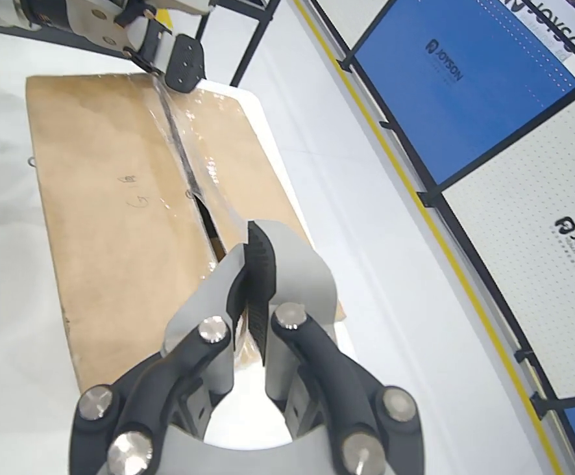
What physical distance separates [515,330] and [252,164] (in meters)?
2.363

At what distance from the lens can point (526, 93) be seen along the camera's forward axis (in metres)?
1.892

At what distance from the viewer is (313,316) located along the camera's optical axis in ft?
0.306

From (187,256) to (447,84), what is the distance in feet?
8.388

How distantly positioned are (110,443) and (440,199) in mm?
2608

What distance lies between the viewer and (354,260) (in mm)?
1642

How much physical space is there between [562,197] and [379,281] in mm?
1212

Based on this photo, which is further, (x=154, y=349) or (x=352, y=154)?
(x=352, y=154)

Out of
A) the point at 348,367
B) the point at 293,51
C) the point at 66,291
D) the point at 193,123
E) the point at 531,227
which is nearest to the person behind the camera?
the point at 348,367

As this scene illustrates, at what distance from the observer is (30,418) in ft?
0.902

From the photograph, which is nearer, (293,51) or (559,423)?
(559,423)

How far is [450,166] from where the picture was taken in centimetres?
229.7

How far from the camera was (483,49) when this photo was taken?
2.024 meters

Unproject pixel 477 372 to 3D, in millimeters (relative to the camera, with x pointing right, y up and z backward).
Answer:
(984, -715, -1720)

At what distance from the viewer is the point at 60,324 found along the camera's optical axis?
1.050 ft

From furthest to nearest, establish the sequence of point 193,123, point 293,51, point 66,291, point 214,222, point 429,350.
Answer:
point 293,51 → point 429,350 → point 193,123 → point 214,222 → point 66,291

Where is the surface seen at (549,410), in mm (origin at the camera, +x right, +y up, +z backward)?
(1534, -1019, -1900)

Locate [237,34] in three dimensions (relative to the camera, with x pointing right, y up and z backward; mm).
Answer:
(-374, 1457, -2187)

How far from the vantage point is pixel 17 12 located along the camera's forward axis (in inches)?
9.15

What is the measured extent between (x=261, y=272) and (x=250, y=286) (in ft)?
0.036

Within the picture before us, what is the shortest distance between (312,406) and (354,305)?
1479 millimetres

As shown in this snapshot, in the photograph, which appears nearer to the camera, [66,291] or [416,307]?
[66,291]

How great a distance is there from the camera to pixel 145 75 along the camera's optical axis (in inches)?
12.33
